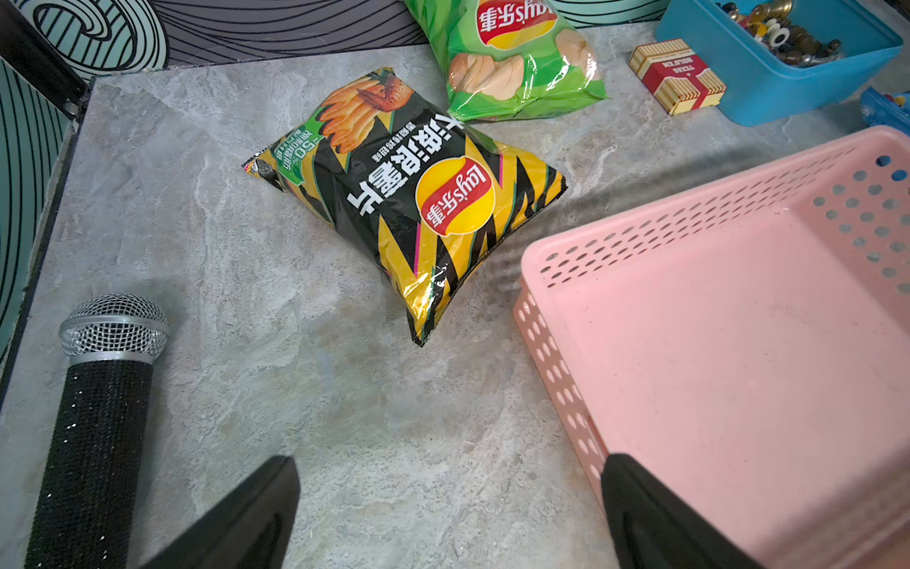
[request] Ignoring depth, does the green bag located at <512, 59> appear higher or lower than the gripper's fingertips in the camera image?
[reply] higher
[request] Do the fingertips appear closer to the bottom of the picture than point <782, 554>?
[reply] no
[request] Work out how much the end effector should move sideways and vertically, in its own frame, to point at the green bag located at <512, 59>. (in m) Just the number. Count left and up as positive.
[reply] (-0.058, 0.132)
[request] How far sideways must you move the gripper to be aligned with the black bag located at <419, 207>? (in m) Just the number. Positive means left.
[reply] 0.021
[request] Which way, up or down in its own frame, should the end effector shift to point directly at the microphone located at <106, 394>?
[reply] down
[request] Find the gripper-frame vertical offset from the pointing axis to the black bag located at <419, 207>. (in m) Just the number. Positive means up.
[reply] 0.035
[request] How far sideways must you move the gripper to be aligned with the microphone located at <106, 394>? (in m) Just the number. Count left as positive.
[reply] 0.198
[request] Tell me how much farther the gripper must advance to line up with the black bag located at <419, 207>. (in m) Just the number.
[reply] 0.158
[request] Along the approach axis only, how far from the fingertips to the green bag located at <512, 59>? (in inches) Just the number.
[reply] 11.3
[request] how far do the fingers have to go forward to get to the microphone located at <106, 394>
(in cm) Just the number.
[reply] 7.6
